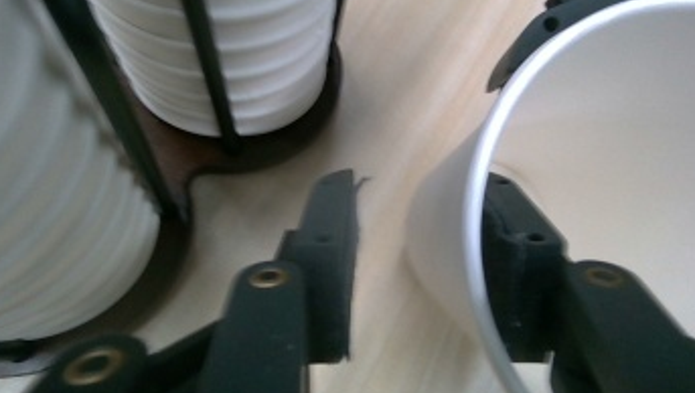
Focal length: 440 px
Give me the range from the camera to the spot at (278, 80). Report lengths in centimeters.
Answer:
16.1
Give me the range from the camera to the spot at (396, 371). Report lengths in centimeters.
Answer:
18.4
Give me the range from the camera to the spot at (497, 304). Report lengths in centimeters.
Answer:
7.8
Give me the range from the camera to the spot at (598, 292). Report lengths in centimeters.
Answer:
6.4
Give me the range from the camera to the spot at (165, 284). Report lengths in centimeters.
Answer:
17.5
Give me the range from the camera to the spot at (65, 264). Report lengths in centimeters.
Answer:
12.3
